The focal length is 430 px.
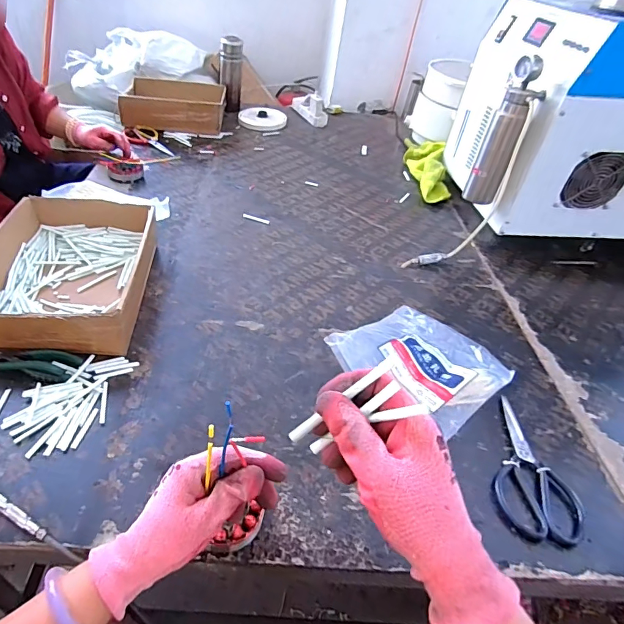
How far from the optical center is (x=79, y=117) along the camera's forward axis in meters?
1.220

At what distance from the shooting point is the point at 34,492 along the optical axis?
17.95 inches

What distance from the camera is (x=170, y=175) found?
1.055m

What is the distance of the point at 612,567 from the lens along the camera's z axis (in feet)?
1.697

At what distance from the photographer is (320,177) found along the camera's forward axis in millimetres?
1154

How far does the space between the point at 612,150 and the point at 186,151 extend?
3.178 ft

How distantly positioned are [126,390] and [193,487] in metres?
0.306

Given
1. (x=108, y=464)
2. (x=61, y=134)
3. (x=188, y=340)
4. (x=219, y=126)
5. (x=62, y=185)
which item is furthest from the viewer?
(x=219, y=126)

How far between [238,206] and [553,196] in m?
0.651

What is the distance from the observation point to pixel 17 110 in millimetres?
979

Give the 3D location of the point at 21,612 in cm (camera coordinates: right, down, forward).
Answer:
(-20.3, 21.0, 27.6)

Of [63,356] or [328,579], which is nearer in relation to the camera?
[63,356]

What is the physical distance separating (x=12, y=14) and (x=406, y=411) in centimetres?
214.0

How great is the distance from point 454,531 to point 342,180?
3.359ft

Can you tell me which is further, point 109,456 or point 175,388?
point 175,388

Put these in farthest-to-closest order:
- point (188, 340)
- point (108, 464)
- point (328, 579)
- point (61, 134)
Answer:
point (61, 134), point (328, 579), point (188, 340), point (108, 464)

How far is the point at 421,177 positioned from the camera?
1174 millimetres

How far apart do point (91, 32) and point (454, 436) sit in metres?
2.029

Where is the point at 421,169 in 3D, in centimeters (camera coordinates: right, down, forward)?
(28.7, -38.5, 120.0)

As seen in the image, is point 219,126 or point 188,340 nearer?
point 188,340

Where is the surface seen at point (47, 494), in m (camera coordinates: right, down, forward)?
(-0.305, 0.210, 0.458)

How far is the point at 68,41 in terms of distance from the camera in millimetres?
1666

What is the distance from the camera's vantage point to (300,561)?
0.460 metres
